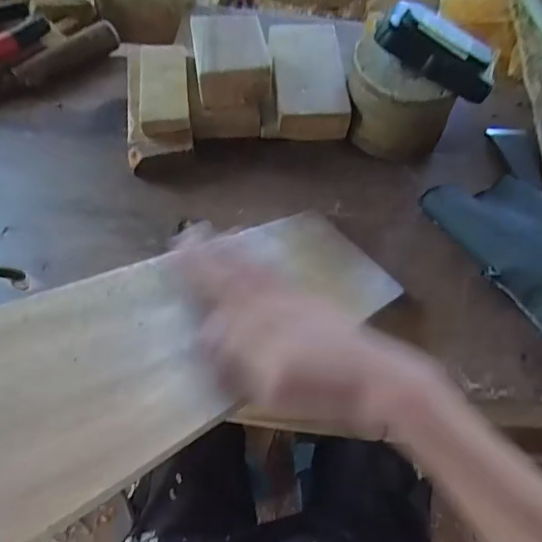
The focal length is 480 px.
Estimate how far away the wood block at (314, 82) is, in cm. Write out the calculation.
Opposite edges: (304, 24), (316, 140)
Physical size: about 11.5 cm
Size in pixels = sqrt((316 - 304)^2 + (140 - 24)^2) = 117 px
Depth = focal length * physical size / size in pixels = 480 * 11.5 / 117 = 47.2 cm
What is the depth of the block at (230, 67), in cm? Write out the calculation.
Opposite edges: (230, 15), (230, 107)
Physical size: about 8.3 cm
Size in pixels = 107 - 15 = 92 px
Depth = focal length * physical size / size in pixels = 480 * 8.3 / 92 = 43.3 cm
